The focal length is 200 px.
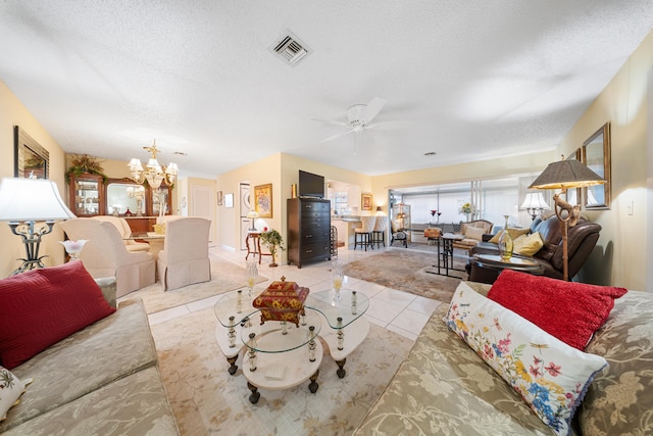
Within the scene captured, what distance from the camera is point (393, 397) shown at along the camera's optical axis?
764mm

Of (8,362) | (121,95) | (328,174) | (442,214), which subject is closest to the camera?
(8,362)

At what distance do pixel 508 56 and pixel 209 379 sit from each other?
3.42m

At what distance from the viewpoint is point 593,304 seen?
2.76ft

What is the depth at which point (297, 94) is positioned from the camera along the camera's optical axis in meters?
2.22

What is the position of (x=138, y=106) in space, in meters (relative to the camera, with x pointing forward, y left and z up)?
(2.44, 2.29, 1.35)

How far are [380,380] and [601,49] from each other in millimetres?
3084

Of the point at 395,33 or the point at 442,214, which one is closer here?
the point at 395,33

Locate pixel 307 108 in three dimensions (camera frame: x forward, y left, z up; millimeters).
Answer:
(2527, 238, 1376)

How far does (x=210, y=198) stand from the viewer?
22.8 feet

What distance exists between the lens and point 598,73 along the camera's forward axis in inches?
74.1

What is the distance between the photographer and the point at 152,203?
16.8 feet

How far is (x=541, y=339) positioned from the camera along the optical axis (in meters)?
0.78

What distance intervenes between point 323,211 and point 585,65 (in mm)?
3917

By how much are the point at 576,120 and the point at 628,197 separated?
6.33ft

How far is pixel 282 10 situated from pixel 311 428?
2.50m

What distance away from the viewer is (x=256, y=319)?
1576 millimetres

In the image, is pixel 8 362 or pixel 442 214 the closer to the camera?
pixel 8 362

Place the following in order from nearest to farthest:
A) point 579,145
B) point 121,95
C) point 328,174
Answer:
point 121,95 < point 579,145 < point 328,174

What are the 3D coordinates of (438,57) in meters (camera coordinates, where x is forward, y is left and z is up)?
(1.71, -0.95, 1.36)

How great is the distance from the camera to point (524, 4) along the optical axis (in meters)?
1.27

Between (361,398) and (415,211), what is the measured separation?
26.8 ft

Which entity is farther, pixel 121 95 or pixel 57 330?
pixel 121 95
